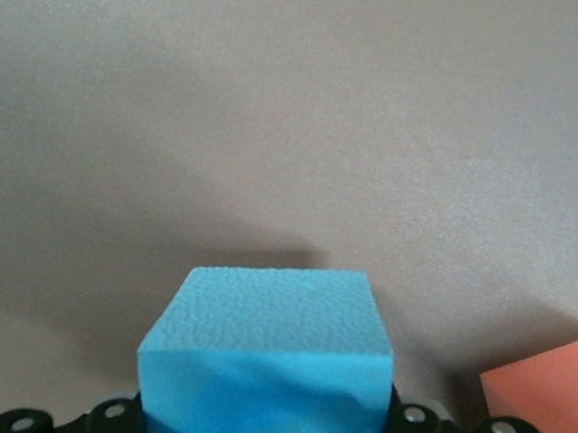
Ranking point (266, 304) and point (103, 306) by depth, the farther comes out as point (103, 306).
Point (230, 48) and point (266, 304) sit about 9.7 centimetres from each other.
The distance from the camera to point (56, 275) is 18.5 centimetres.
